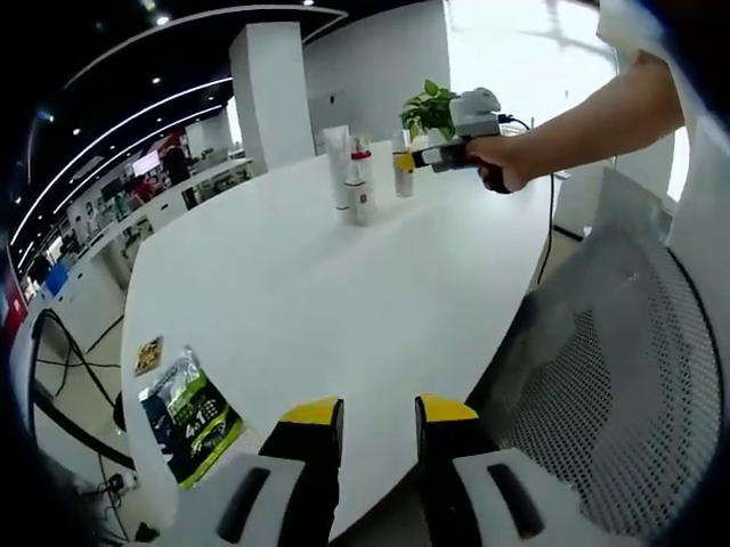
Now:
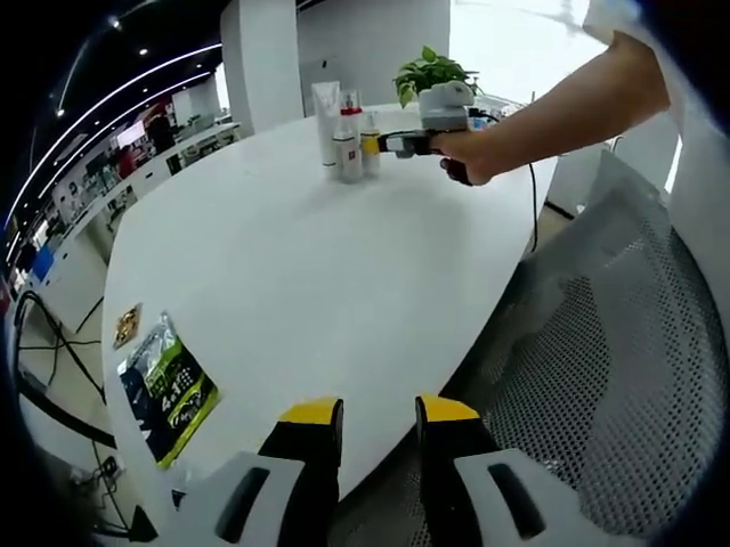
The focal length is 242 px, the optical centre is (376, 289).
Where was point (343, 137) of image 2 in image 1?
[355, 182]
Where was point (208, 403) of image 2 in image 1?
[232, 433]
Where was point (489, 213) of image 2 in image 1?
[497, 248]
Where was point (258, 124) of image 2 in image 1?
[270, 161]
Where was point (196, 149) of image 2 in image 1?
[211, 183]
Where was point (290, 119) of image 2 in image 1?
[302, 156]
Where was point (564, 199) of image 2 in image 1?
[570, 221]
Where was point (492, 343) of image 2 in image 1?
[501, 374]
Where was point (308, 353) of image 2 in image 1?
[329, 389]
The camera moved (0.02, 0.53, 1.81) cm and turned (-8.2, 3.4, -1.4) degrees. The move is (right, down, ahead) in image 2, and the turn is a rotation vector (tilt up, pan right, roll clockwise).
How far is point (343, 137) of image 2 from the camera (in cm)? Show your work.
Same point in image 1: (355, 182)
Lens distortion: too large to triangulate
Depth ≈ 32.5 cm
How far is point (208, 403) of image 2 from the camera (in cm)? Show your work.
Same point in image 1: (232, 433)
Lens distortion: too large to triangulate
Depth ≈ 15.3 cm
